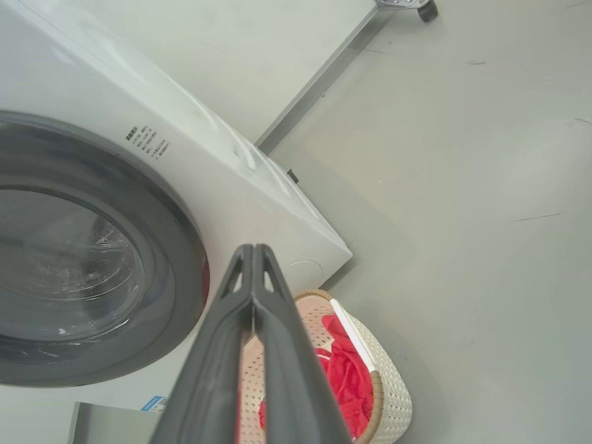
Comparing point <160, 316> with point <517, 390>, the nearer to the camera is point <517, 390>.
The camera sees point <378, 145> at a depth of 30.0 inches.
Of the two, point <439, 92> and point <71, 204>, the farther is point <439, 92>.
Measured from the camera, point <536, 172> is 19.1 inches away.
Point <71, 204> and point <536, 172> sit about 26.7 inches from each other.
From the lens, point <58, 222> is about 16.3 inches away.
